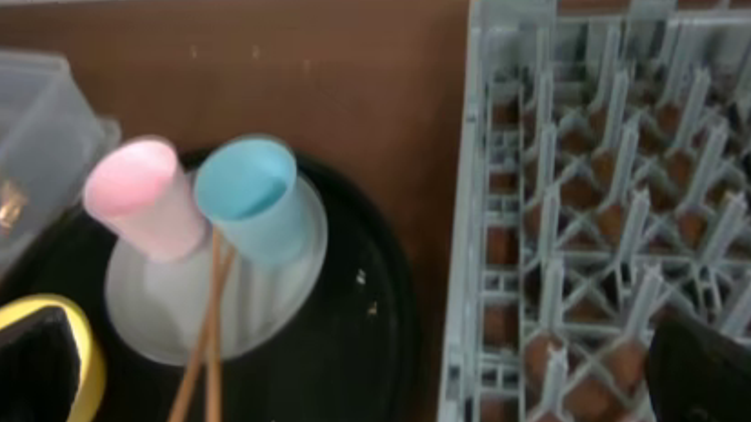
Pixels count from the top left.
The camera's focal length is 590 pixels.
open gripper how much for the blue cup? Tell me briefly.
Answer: Width-wise, the blue cup comes in at 2.9 inches.
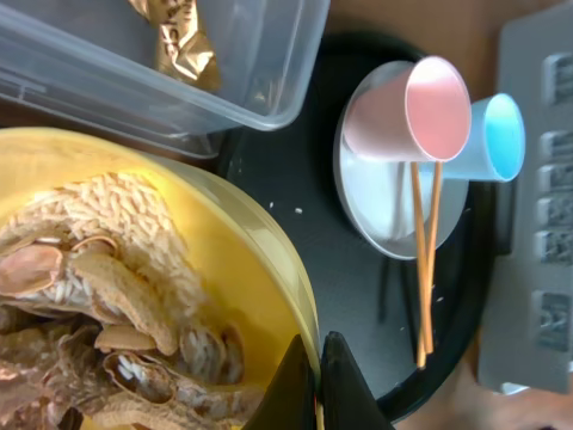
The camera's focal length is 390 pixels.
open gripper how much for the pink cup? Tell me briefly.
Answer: Width-wise, the pink cup comes in at 2.5 inches.
